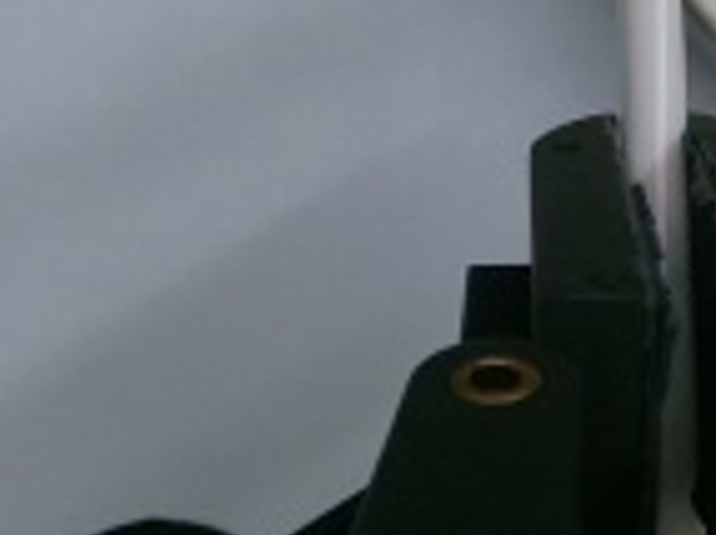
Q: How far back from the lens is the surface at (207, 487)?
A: 17.2 cm
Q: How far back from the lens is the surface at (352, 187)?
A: 18.4 cm
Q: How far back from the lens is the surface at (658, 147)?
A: 9.2 cm
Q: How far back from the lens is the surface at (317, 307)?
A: 17.9 cm
